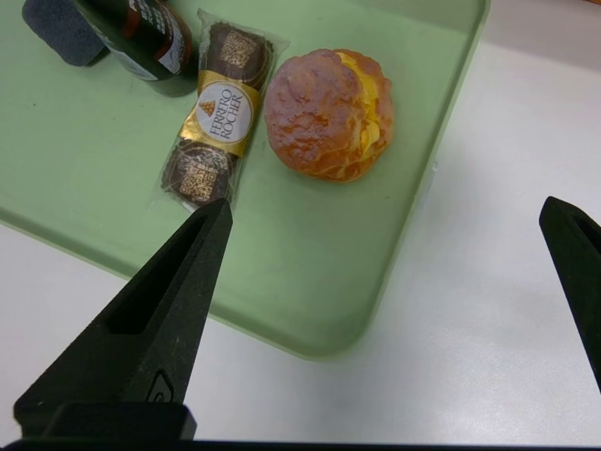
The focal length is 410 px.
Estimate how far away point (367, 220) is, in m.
0.256
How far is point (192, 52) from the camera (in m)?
0.262
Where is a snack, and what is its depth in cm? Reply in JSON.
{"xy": [328, 110], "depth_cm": 20.8}
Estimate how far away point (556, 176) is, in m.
0.245
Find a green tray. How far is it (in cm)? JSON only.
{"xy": [61, 130], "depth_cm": 29.4}
